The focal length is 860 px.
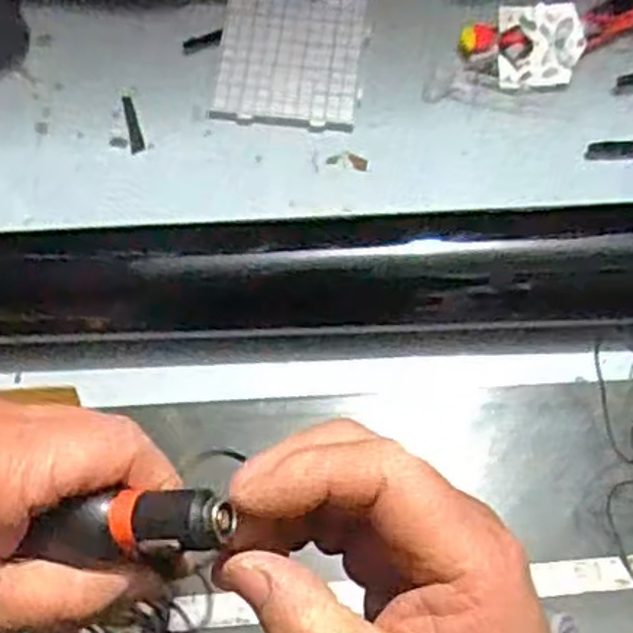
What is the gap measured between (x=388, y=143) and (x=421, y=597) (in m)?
0.72

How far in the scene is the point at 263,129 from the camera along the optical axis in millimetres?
933

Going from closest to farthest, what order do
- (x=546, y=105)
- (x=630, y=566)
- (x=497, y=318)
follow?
(x=630, y=566)
(x=497, y=318)
(x=546, y=105)

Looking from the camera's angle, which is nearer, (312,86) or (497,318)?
(497,318)

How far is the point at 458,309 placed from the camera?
0.87 m

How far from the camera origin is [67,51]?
0.96 m

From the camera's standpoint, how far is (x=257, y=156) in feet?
3.04

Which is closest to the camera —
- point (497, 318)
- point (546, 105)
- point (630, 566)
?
point (630, 566)

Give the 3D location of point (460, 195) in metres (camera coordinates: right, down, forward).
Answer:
(0.142, -0.114, 0.899)

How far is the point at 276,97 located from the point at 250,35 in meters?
0.07

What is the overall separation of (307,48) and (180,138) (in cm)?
15.8

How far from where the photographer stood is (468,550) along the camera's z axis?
0.24m

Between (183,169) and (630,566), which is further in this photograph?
(183,169)

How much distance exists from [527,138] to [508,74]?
67 millimetres

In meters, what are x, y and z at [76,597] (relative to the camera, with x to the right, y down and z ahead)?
(-0.076, 0.088, 0.260)

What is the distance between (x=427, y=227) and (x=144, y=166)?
29.9 centimetres

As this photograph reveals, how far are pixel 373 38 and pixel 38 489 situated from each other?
0.80 metres

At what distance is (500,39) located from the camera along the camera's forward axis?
3.087ft

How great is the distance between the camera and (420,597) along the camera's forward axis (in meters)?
0.25

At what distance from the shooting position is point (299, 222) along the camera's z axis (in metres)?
0.92

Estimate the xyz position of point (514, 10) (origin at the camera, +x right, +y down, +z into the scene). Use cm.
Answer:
(19.6, -29.4, 94.3)

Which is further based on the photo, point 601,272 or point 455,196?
point 455,196

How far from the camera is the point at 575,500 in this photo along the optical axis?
79.2cm
